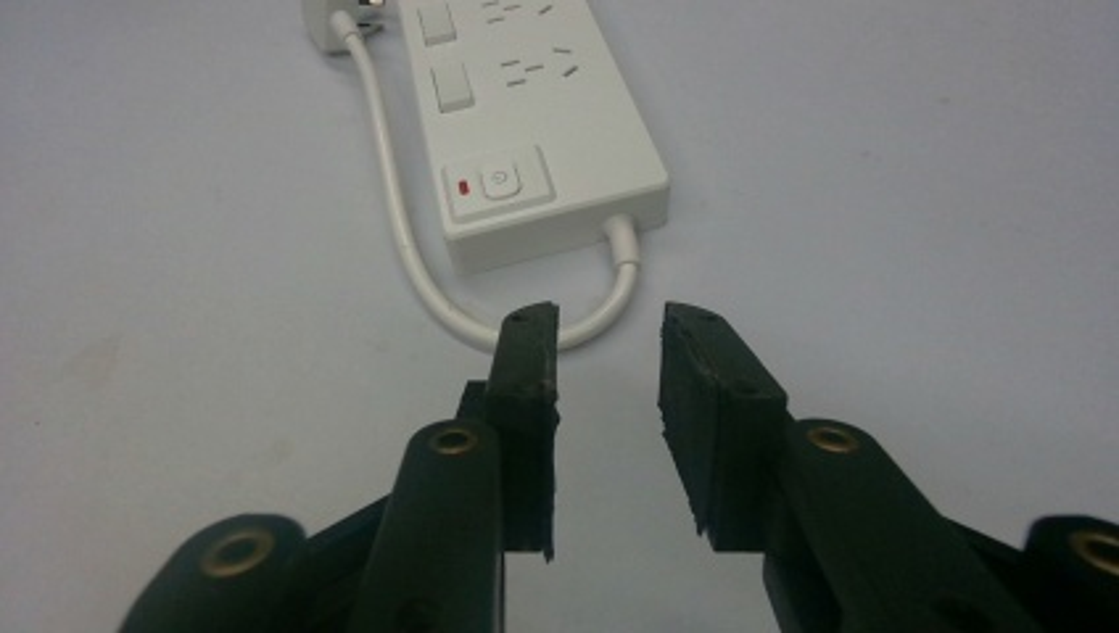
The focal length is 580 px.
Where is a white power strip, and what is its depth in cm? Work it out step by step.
Location: (542, 151)
Endpoints: (426, 138), (628, 97)
Size in pixels = √((628 − 426)² + (138 − 97)²) = 206 px
Real size ≈ 8.2 cm
Depth = focal length × real size ÷ size in pixels = 580 × 8.2 ÷ 206 = 23.1 cm
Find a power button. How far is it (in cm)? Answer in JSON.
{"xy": [500, 170], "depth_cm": 21.3}
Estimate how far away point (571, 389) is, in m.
0.198
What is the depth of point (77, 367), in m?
0.214
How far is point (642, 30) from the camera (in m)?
0.288
